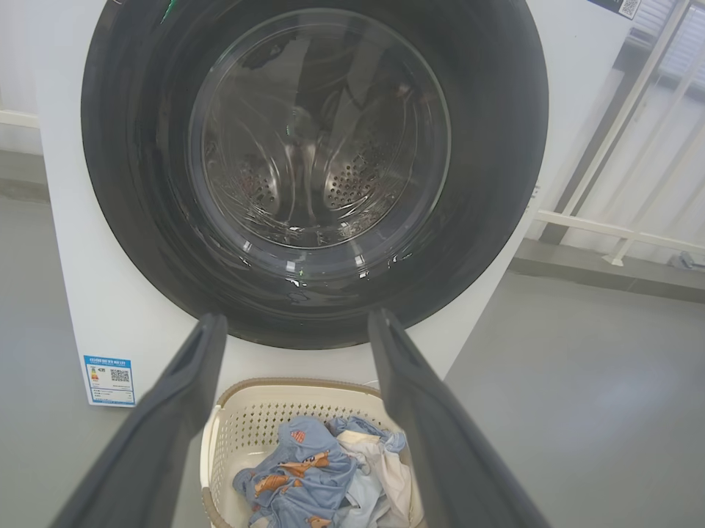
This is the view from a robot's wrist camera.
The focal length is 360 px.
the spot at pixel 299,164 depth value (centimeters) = 44.2
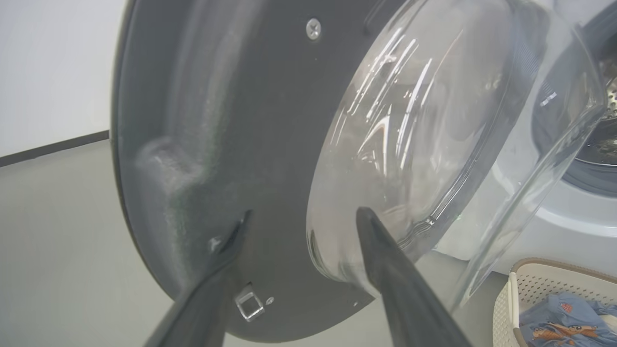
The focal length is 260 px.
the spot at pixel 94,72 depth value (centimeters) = 118.2
